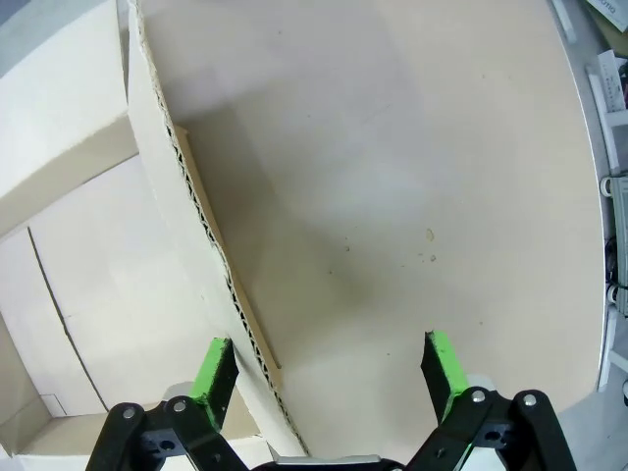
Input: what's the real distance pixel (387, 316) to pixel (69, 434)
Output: I'd say 15.6 inches.
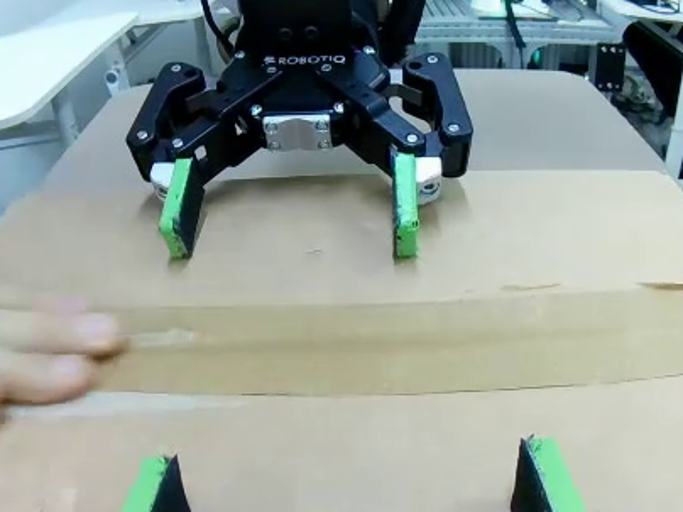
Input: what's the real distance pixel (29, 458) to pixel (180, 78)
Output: I'd say 7.3 inches.
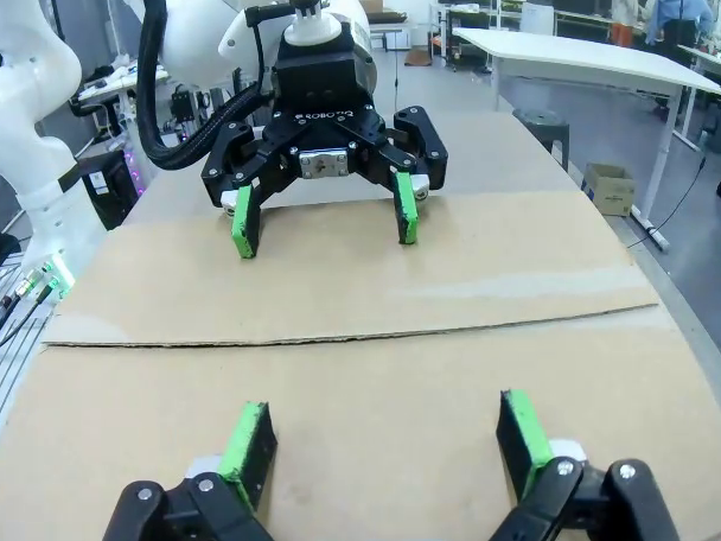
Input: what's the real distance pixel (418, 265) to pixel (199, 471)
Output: I'd say 6.1 inches.
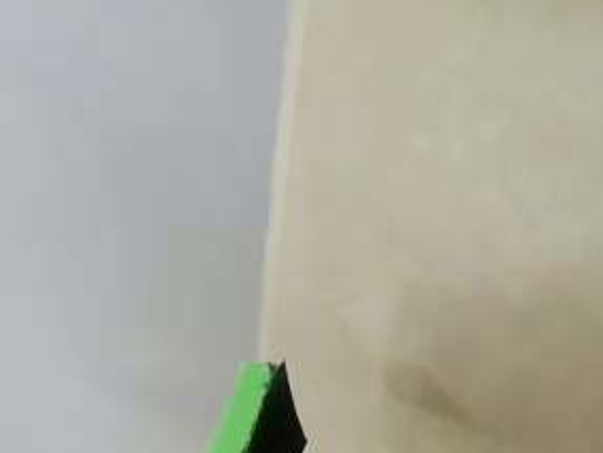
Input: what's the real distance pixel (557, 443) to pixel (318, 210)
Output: I'd say 3.2 inches.
